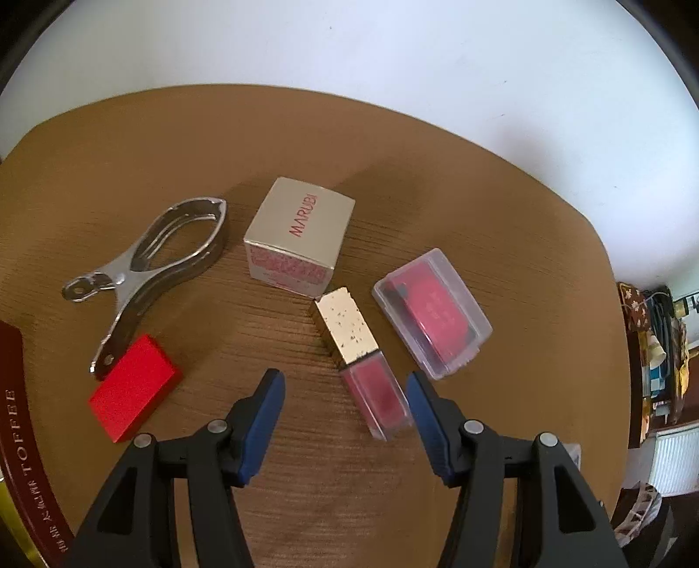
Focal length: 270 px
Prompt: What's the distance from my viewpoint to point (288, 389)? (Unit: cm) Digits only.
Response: 13.5

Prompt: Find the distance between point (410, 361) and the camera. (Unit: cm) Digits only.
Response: 15.6

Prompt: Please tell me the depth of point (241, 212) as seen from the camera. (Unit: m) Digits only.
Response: 0.163

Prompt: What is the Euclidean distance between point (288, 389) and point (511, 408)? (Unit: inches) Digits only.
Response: 6.3

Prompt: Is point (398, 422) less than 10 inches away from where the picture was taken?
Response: Yep.

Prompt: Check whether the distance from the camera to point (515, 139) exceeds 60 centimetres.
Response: Nope.

